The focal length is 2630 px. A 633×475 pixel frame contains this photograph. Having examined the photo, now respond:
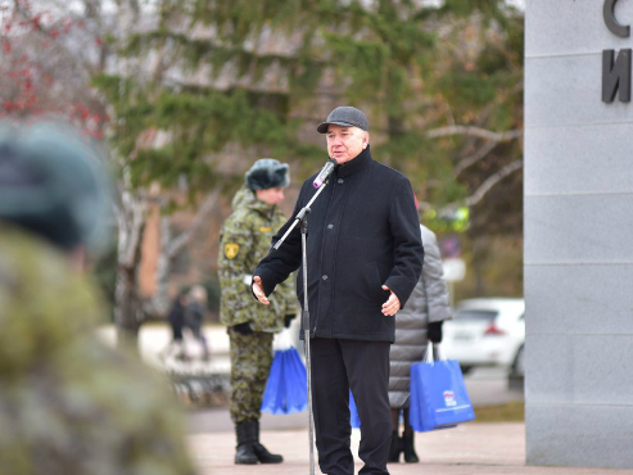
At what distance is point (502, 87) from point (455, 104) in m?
0.84

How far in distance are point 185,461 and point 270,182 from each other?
13830 millimetres

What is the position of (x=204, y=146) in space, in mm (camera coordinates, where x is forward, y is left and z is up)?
(33833, 1439, 1166)

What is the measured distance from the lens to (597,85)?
688 inches

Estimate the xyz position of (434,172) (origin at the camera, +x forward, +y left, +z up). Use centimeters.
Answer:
(3476, -156, 86)

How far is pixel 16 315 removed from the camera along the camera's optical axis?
404 cm

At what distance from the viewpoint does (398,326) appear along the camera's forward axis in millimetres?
17677

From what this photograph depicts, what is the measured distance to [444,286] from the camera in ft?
58.7

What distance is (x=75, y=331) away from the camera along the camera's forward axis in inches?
163

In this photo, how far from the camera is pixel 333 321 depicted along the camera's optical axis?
13.2 m

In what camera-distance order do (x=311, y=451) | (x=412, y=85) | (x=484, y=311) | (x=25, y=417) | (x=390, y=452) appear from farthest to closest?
(x=484, y=311) > (x=412, y=85) > (x=390, y=452) > (x=311, y=451) > (x=25, y=417)

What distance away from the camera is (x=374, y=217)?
1335 centimetres

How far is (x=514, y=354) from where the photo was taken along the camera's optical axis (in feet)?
148

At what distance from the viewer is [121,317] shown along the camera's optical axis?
4355 centimetres

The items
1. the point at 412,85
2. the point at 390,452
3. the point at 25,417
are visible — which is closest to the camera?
the point at 25,417

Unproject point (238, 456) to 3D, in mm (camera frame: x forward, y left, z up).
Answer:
(18157, 541, -1513)

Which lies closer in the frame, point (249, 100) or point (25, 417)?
point (25, 417)

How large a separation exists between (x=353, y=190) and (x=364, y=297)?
2.18ft

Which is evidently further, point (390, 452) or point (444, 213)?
point (444, 213)

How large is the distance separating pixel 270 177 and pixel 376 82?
14.3 m

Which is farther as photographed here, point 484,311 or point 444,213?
point 484,311

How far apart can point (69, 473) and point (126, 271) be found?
40.5 metres

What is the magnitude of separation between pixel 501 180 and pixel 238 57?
5.84 meters
